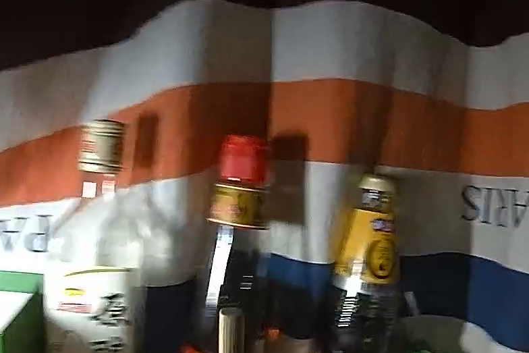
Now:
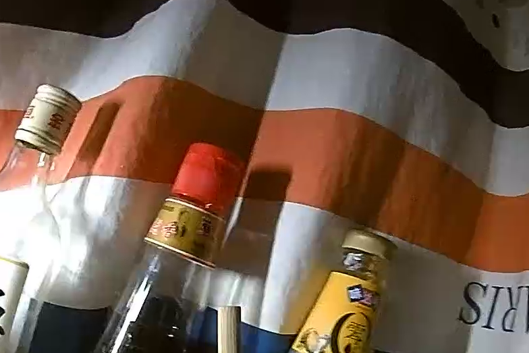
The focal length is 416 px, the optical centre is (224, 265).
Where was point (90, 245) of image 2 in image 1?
[171, 235]
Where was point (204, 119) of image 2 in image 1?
[228, 107]
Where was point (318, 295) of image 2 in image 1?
[349, 228]
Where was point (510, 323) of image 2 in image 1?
[502, 219]
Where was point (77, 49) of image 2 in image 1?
[92, 62]
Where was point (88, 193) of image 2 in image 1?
[156, 195]
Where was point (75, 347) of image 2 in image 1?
[178, 312]
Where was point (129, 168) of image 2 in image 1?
[185, 167]
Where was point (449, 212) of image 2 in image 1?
[439, 135]
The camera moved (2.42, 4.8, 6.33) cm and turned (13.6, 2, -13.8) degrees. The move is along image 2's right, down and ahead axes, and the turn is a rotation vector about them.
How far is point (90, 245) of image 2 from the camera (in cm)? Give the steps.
Same point in image 1: (171, 235)
Lens distortion: too large to triangulate
Depth by eye ≈ 22.3 cm
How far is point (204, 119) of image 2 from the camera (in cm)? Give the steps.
Same point in image 1: (228, 107)
Lens distortion: too large to triangulate
Depth by eye ≈ 24.4 cm
